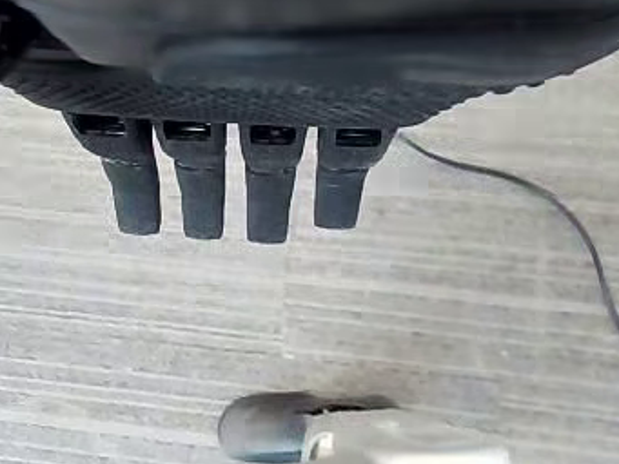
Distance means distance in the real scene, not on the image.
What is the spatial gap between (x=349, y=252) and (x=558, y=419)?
0.265 meters

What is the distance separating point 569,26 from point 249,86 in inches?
1.57

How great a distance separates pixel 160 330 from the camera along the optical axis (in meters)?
0.606

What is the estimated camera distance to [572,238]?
1.931 ft

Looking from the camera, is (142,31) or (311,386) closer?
(142,31)

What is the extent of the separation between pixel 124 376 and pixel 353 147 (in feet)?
1.820

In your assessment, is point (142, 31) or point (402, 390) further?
point (402, 390)

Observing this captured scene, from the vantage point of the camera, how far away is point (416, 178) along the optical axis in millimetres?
589

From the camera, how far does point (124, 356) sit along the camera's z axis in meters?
0.609

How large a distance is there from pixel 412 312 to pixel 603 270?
191mm

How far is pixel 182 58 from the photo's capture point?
0.066 metres

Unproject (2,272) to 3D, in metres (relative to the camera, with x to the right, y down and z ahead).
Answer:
(-0.356, 0.048, 0.610)

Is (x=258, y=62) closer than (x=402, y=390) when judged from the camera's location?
Yes

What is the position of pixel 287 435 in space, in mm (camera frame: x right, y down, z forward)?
(-22, 194, 542)

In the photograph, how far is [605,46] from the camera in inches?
2.81

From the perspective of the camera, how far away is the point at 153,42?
0.206 ft

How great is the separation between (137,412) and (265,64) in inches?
24.28

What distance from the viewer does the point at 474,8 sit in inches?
2.48

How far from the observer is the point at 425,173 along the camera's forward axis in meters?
0.589

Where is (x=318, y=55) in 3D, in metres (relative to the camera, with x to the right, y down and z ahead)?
(0.001, -0.022, 0.067)

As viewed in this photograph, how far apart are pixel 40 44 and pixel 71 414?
2.080 ft
